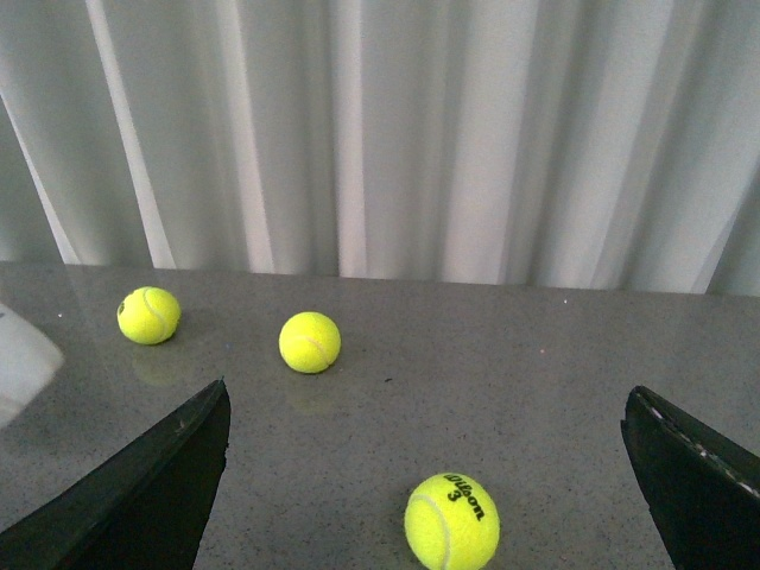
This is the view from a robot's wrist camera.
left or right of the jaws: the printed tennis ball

Looks like right.

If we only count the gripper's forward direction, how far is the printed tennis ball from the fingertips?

About 11.3 centimetres along the axis.

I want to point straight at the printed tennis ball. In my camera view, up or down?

Down, as the camera sees it.

